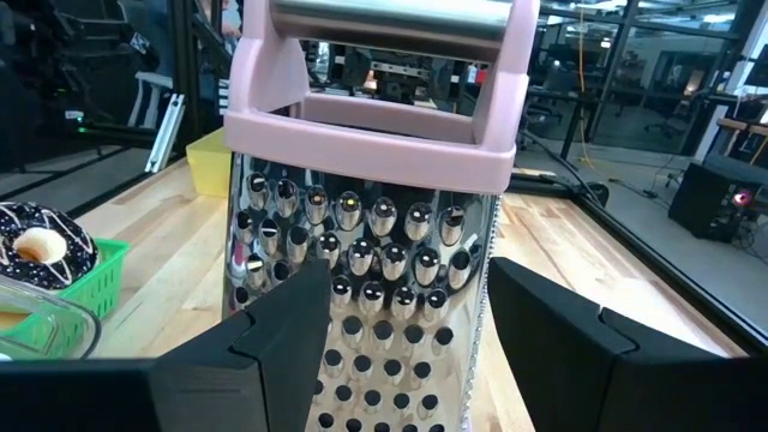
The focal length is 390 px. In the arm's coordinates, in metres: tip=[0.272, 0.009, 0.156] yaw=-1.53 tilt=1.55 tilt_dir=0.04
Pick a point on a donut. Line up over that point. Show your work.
Donut: at (49, 251)
Going straight down, the gripper lands: below the picture
Offset right in the picture ≈ -0.238 m
Offset up in the picture ≈ 0.147 m
Picture right, in the arm's axes = (cos(yaw), sin(yaw)) = (cos(-1.53), sin(-1.53)) = (0.041, -0.999)
Picture up, in the arm's axes = (-sin(yaw), cos(yaw)) = (0.999, 0.041)
Move = offset right * picture right + offset up * picture up = -0.238 * (0.041, -0.999) + 0.147 * (0.999, 0.041) = (0.137, 0.244) m
New position = tip + move = (0.272, 0.009) + (0.137, 0.244) = (0.409, 0.253) m
Distance to move = sqrt(0.137^2 + 0.244^2) = 0.280 m
Lined up before the move (within 0.02 m)? 0.280 >= 0.02, so no
